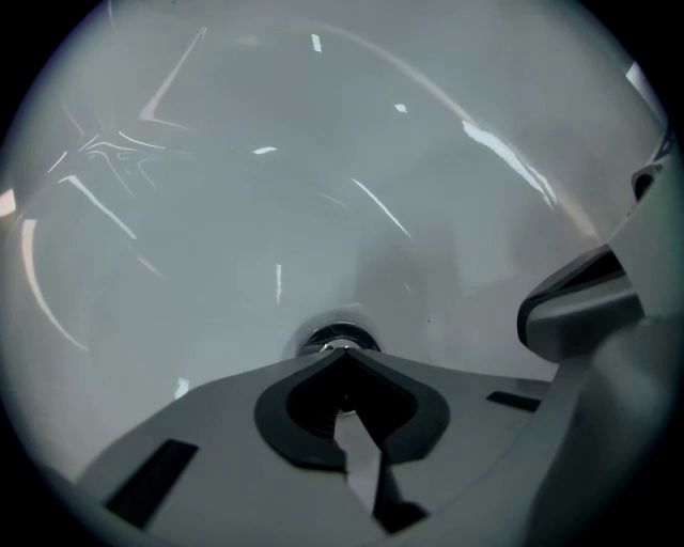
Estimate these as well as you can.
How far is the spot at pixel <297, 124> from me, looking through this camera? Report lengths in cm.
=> ~12.3 cm
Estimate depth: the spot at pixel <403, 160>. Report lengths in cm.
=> ~13.3 cm
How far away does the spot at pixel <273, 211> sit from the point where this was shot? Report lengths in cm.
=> ~13.0 cm
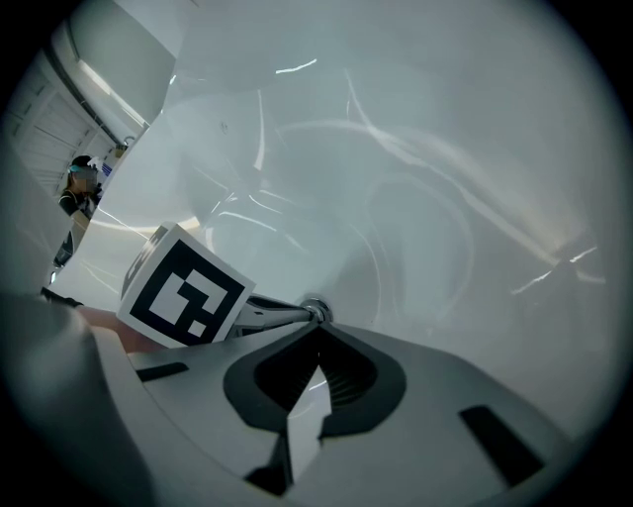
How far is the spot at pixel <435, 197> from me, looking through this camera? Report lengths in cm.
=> ~10.8 cm
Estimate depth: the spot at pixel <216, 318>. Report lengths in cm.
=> ~7.6 cm
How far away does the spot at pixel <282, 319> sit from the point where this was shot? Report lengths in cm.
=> ~14.6 cm
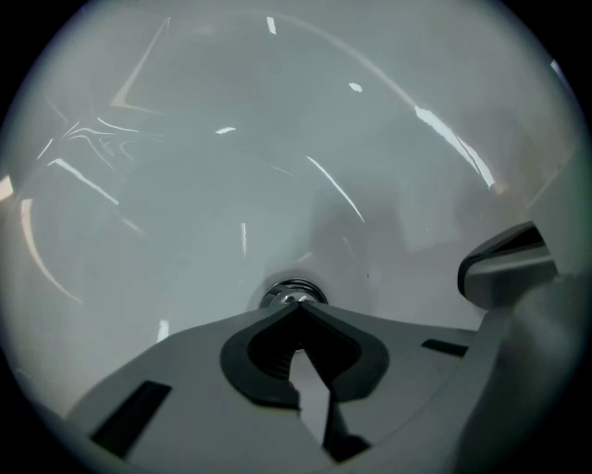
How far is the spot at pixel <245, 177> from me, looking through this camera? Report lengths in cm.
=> ~12.8 cm
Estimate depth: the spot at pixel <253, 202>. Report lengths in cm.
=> ~12.9 cm
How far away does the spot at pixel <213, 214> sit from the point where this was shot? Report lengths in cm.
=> ~12.6 cm
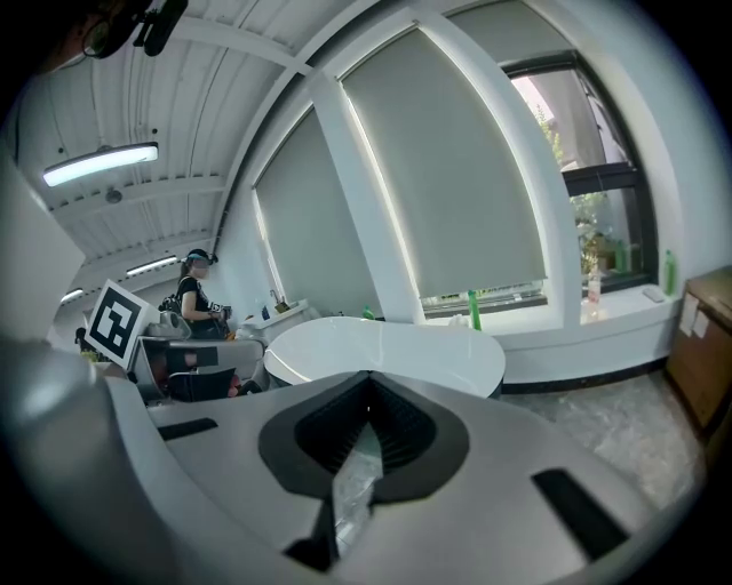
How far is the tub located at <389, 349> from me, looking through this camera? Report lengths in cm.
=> ~105.4 cm
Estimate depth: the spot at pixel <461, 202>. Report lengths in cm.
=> ~80.3 cm
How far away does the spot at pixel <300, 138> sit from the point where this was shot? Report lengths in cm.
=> ~122.3 cm
